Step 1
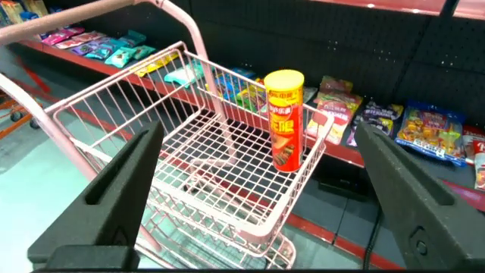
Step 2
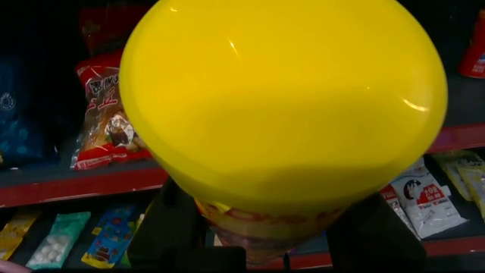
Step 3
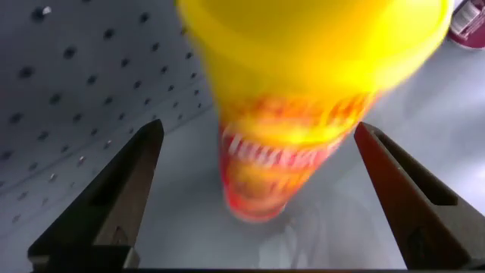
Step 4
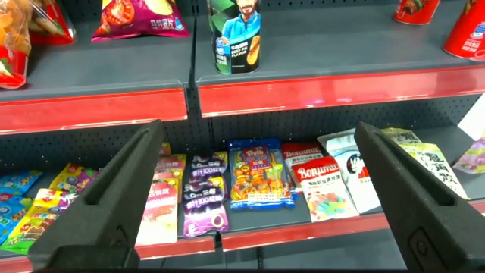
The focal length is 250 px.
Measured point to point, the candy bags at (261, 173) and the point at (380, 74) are 421mm apart.
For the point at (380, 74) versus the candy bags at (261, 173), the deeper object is the candy bags at (261, 173).
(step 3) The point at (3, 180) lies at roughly 208mm from the camera.
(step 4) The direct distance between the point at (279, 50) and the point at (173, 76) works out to 170mm.
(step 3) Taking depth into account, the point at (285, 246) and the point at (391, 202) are 154mm apart.
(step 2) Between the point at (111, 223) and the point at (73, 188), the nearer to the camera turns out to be the point at (73, 188).
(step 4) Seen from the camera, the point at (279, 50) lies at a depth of 385mm.
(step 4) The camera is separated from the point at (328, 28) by 464mm.
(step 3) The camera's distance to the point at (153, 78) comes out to 229mm.
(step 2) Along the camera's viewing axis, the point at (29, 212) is 1073mm out.
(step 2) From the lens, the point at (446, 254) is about 670mm away.
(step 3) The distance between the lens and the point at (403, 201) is 89mm.
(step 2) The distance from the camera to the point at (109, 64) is 534mm.
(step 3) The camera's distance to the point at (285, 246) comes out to 230mm.
